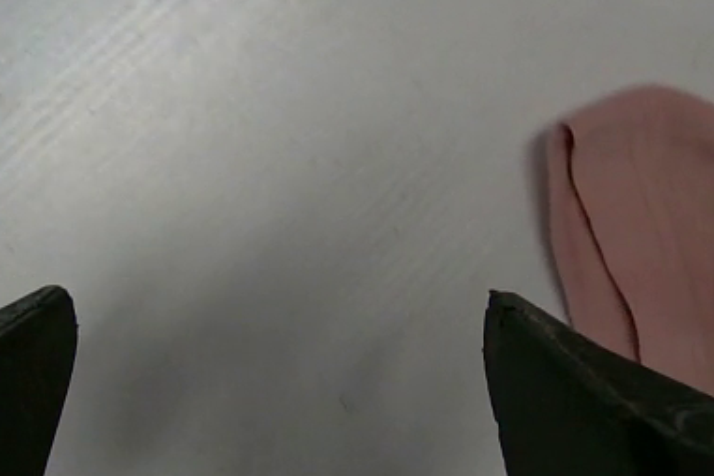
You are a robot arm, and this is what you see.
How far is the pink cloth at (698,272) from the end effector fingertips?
The straight-line distance between the gripper tips and the pink cloth is 0.171 meters.

